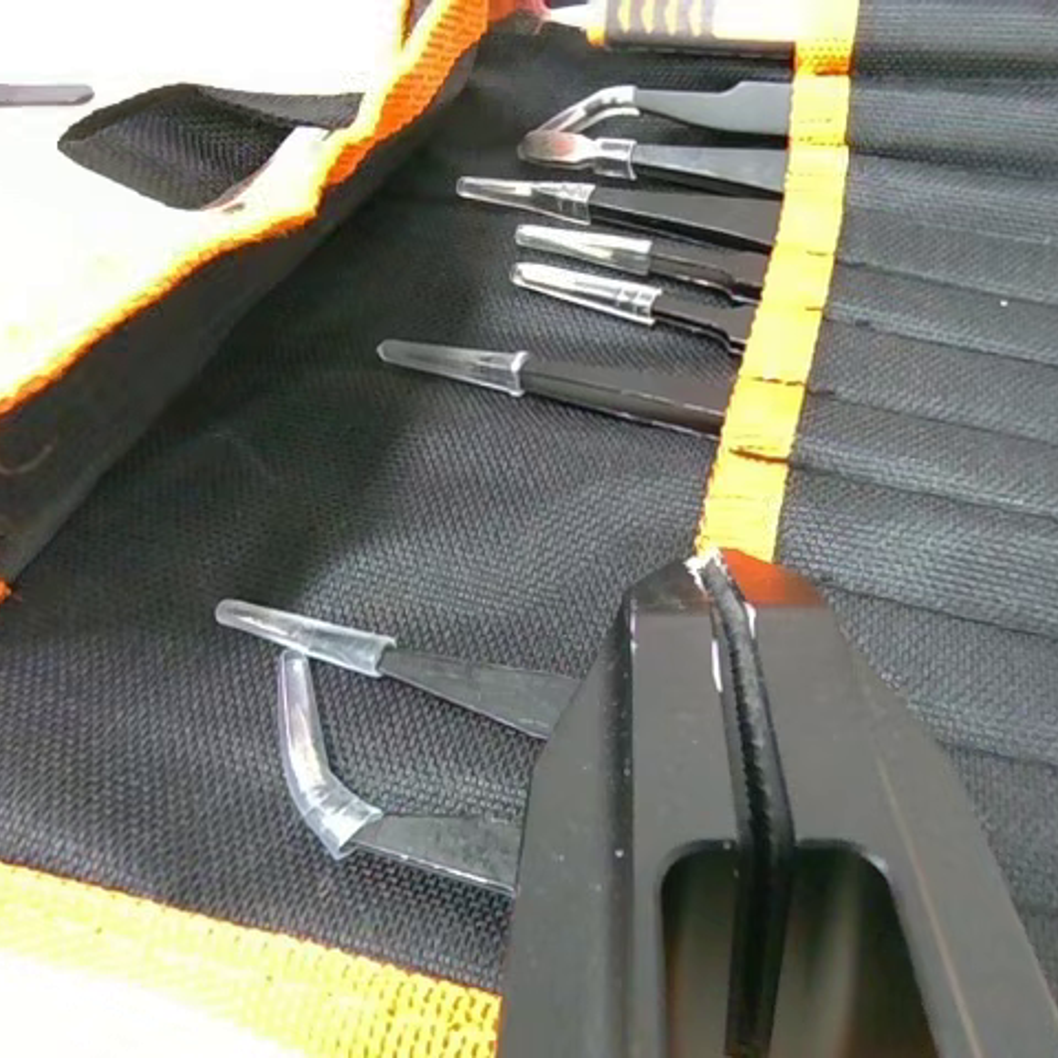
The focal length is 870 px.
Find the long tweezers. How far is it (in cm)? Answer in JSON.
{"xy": [706, 219], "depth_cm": 14.1}
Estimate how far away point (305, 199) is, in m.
0.131
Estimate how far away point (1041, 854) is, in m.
0.085
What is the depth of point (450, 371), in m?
0.125
